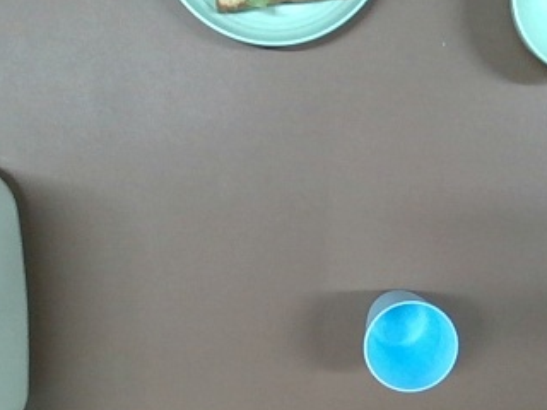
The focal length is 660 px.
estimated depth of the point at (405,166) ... 0.594 meters
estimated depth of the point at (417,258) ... 0.602 meters
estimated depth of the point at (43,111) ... 0.610 meters
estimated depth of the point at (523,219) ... 0.591 meters
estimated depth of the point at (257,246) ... 0.611 meters
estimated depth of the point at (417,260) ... 0.602 meters
